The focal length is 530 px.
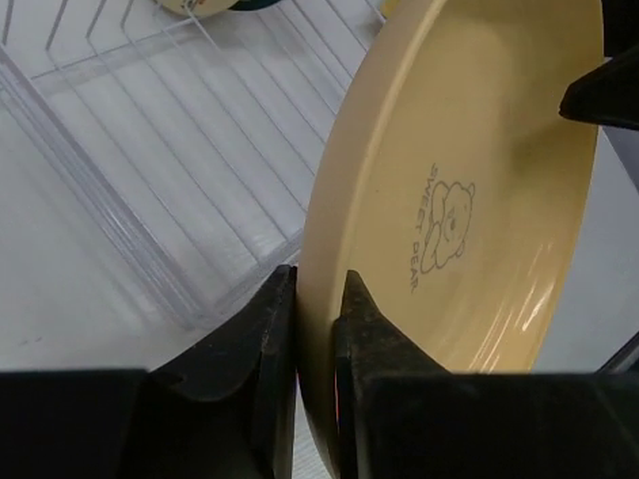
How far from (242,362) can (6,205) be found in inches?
12.46

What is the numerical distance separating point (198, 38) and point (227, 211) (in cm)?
15.8

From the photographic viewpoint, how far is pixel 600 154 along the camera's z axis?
0.71 metres

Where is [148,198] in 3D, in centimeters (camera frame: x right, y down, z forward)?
(-12.2, -2.9, 38.2)

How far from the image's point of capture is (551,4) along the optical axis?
18.8 cm

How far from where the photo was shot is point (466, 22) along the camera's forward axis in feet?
0.56

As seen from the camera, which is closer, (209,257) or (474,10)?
(474,10)

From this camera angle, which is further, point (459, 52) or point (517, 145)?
point (517, 145)

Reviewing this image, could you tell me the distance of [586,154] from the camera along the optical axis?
0.765 ft

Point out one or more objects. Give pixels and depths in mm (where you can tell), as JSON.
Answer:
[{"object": "wire dish rack", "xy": [67, 59]}, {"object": "tan plate", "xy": [486, 152], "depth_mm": 211}]

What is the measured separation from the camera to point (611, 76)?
0.18 meters

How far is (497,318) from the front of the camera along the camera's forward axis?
235 millimetres

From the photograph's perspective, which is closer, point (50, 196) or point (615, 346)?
point (50, 196)

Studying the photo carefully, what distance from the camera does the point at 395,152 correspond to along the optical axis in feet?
0.53

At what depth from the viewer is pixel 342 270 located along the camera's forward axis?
0.11m

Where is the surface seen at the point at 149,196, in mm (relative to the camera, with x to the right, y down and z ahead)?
(-121, -31, 383)

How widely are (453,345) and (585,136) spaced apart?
110 millimetres

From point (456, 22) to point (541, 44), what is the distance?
5.7 centimetres
